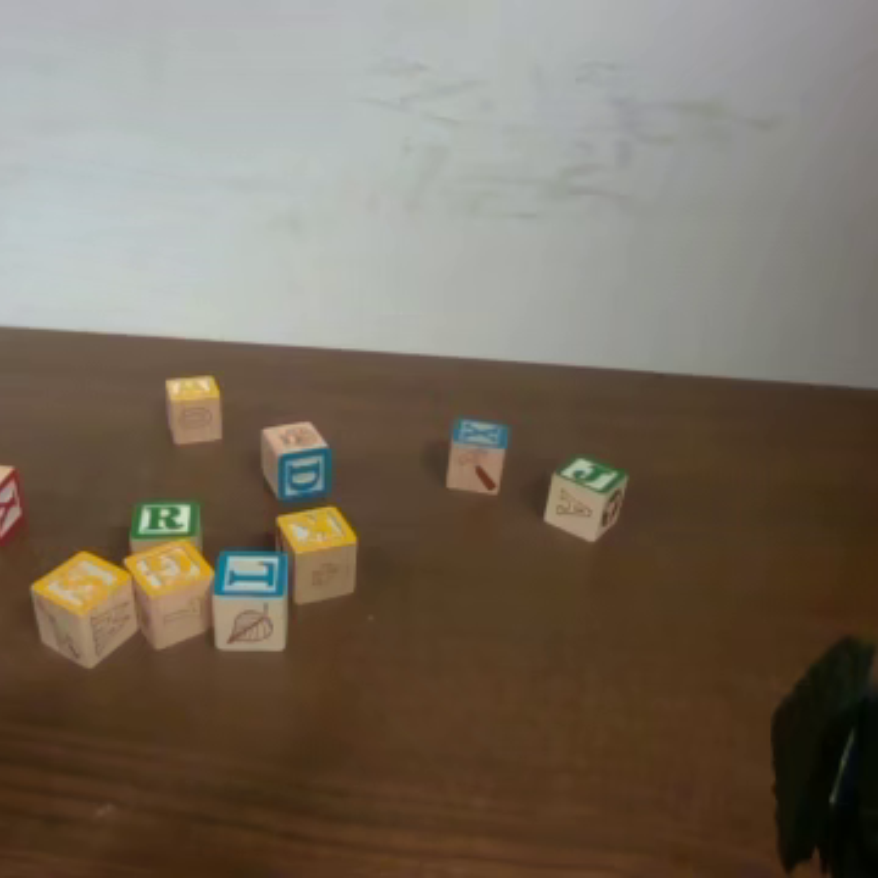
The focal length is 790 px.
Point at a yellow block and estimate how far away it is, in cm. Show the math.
Position in the image: (318, 528)
Endpoints: (284, 535), (346, 524)
Size in the image = √((346 - 284)² + (535 - 524)²) = 63 px
True size ≈ 3.0 cm
Distance = focal length × true size / size in the image = 790 × 3.0 / 63 = 37.6 cm
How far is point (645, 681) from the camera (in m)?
0.333
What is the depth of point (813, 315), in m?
0.579
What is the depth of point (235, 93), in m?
0.547
